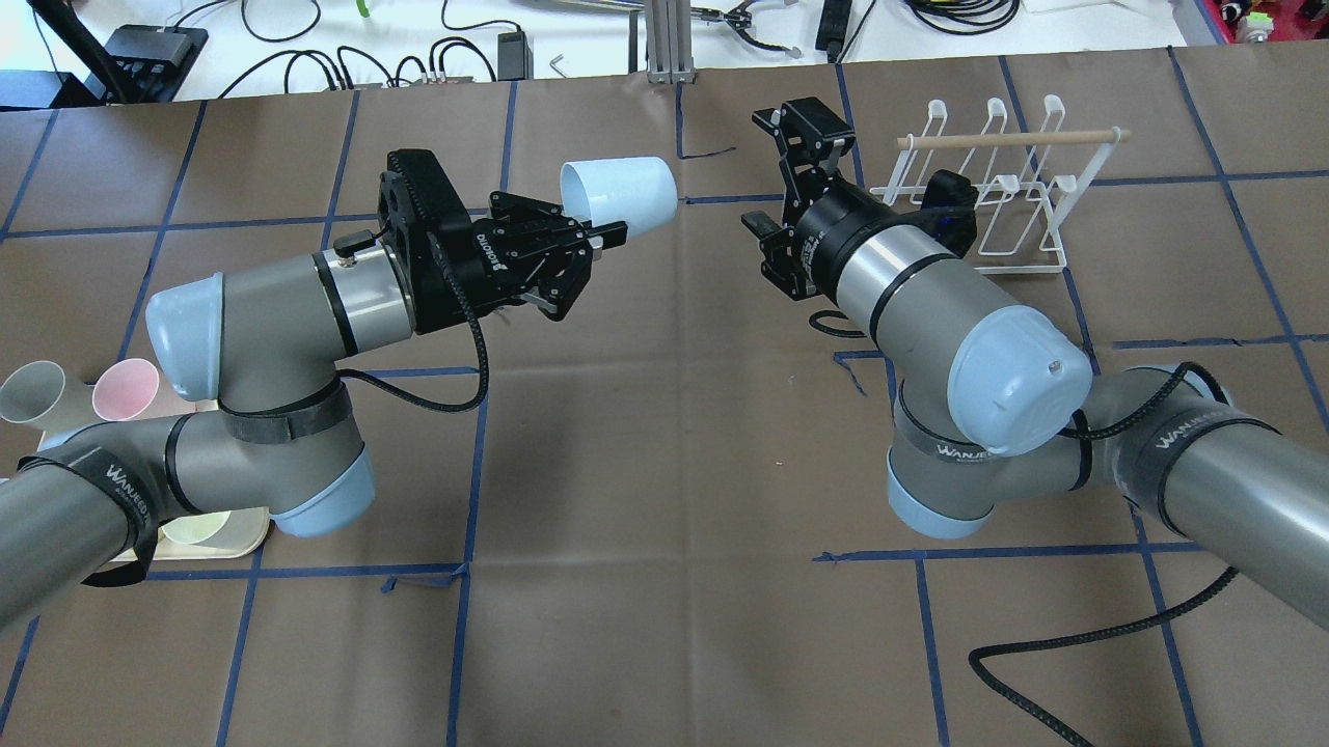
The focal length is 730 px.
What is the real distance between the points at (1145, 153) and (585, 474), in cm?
86.2
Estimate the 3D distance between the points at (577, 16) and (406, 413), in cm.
77.9
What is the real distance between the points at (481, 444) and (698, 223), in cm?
40.0
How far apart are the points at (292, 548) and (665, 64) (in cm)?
79.4
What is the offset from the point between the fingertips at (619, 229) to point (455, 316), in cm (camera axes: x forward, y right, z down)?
-7.7, -11.4, 7.9
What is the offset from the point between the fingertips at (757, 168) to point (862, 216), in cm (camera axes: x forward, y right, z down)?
-13.5, 5.3, 7.0
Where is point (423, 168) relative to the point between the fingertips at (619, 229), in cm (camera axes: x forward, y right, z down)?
-12.6, -12.1, -1.6
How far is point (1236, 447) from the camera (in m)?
0.395
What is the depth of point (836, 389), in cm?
86.2
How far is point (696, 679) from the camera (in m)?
0.739
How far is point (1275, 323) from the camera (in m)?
0.866
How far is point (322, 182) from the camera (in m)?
1.036
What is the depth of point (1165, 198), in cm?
94.6
